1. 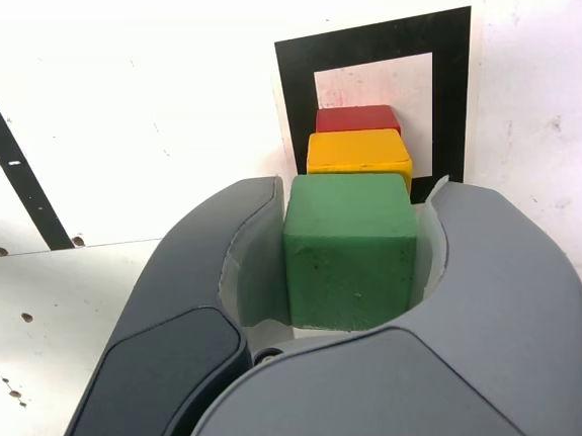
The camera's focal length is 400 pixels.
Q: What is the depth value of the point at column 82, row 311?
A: 31.4 cm.
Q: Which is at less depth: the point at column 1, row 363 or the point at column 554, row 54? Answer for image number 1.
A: That would be the point at column 554, row 54.
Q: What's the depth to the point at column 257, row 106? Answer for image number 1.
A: The depth is 22.3 cm.
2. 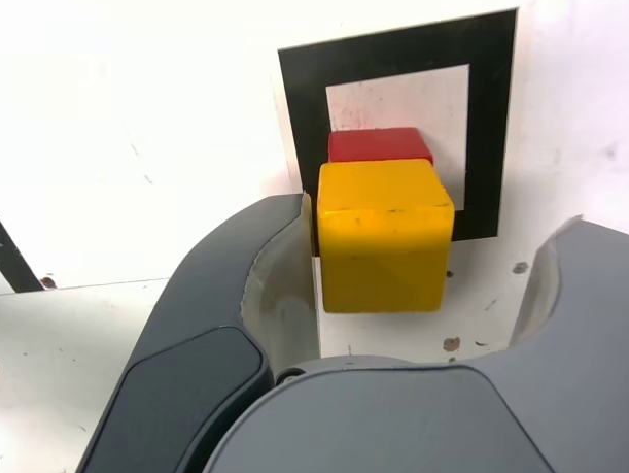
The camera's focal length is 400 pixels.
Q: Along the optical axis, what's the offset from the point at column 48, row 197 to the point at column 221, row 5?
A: Something like -4.7 cm.
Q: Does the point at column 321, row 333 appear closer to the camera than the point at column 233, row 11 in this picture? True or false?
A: False
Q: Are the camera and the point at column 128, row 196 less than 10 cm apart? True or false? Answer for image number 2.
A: False
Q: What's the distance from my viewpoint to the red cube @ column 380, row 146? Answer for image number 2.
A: Estimated at 16.3 cm.
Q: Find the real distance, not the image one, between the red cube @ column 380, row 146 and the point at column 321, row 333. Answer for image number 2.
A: 13.4 cm
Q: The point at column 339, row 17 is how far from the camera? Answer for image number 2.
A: 16.3 cm, roughly.
